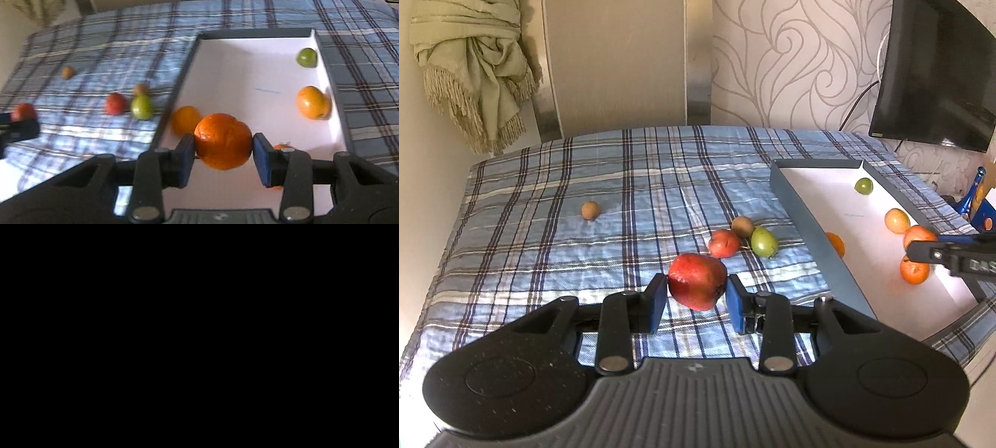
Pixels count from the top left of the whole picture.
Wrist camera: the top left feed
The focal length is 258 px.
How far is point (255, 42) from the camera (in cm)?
37.0
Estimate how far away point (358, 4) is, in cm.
46.2
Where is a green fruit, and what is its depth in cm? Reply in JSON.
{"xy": [308, 56], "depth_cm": 32.7}
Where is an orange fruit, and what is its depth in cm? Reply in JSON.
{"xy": [312, 101], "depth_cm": 25.1}
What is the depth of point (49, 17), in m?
0.582
